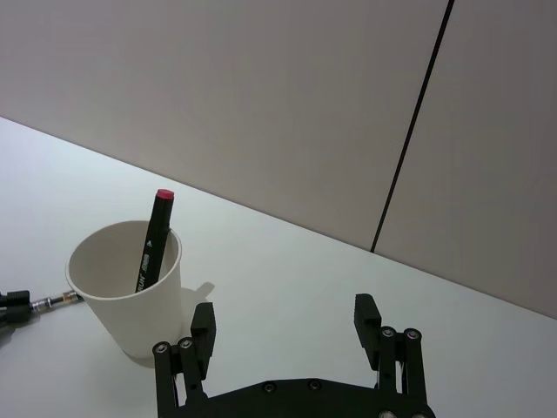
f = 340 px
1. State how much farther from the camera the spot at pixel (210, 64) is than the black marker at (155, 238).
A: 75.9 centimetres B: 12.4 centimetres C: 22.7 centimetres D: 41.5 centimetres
B: 12.4 centimetres
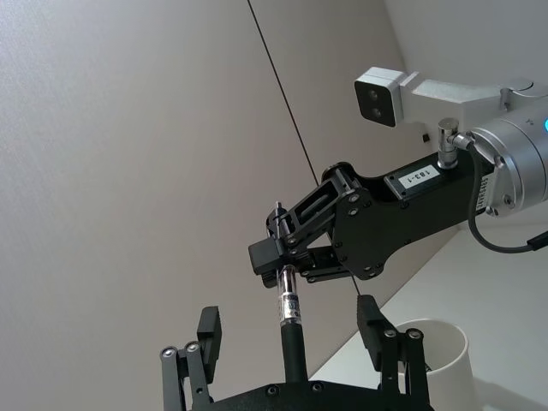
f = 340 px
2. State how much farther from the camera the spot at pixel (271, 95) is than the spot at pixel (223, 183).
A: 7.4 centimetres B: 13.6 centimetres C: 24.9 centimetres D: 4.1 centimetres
A: 7.4 centimetres
